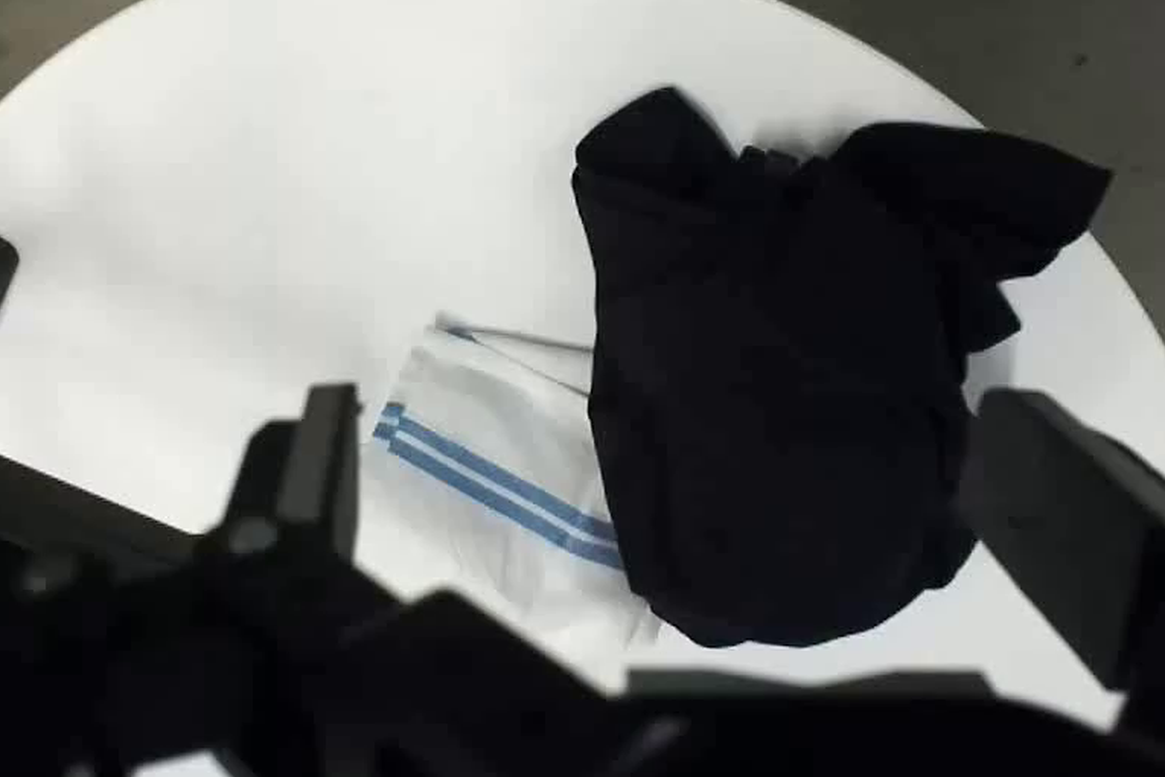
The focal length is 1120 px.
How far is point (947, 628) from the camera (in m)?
0.677
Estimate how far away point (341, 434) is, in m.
0.141
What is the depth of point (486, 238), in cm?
65.9
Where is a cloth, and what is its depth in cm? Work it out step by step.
Location: (785, 404)
Edges: (780, 645), (846, 136)
Apparent span = sqrt((846 - 780)^2 + (645 - 136)^2) = 513 px
True span: about 27.6 cm
Depth = focal length * true span / apparent span = 1120 * 27.6 / 513 = 60.3 cm
